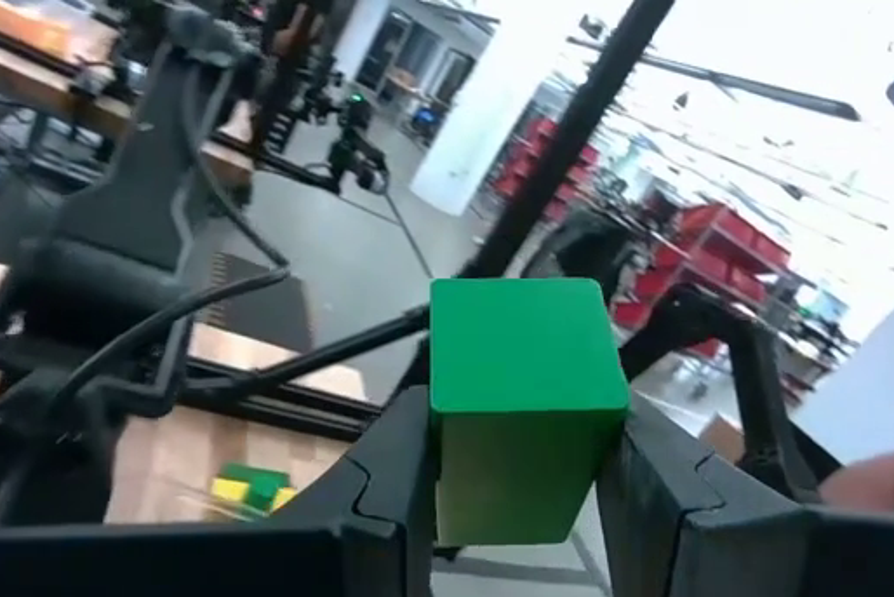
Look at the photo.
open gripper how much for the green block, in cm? roughly 3.1 centimeters
